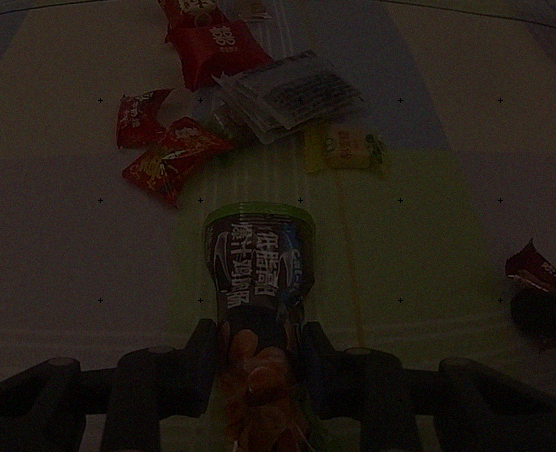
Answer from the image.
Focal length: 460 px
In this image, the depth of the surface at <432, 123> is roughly 25.8 cm.
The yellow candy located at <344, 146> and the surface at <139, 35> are 17.0 cm apart.
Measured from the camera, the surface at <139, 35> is 28.6 cm away.
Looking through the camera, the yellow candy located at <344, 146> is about 22.3 cm away.
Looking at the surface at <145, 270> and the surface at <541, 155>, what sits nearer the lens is the surface at <145, 270>.
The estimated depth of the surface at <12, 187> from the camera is 20.7 cm.
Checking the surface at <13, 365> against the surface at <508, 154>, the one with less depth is the surface at <13, 365>.
